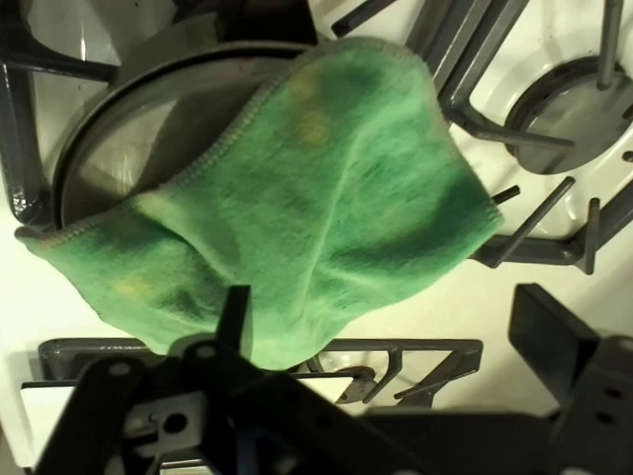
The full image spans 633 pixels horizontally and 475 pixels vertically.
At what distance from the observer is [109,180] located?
169 mm

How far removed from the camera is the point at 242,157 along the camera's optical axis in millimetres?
154

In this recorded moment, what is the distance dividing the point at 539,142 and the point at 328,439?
11.08 inches

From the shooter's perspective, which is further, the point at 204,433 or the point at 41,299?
the point at 41,299

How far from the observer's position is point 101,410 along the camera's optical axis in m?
0.092

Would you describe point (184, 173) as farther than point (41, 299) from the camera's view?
No

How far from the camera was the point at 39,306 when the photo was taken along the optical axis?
14.41 inches

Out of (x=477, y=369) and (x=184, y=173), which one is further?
(x=477, y=369)

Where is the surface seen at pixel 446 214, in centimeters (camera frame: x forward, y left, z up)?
(19.1, -5.0, 0.9)

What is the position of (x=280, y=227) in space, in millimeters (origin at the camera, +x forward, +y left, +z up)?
(163, 12, 3)

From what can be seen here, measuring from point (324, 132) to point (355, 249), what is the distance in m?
0.061

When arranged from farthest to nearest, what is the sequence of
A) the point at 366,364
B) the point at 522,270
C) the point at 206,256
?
1. the point at 366,364
2. the point at 522,270
3. the point at 206,256

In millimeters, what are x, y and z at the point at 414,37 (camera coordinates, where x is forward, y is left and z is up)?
(270, -54, 110)

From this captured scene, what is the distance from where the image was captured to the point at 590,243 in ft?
1.363

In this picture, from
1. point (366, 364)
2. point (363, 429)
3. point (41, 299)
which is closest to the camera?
point (363, 429)

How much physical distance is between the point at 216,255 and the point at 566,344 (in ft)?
0.365

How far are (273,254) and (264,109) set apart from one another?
4.8 cm

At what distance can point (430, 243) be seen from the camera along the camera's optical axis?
0.196 m

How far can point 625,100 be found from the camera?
318 millimetres

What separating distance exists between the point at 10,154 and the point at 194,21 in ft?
0.480

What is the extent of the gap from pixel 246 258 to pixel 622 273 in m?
0.444

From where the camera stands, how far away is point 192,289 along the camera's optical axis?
18.2 centimetres

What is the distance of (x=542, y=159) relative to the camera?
345 mm
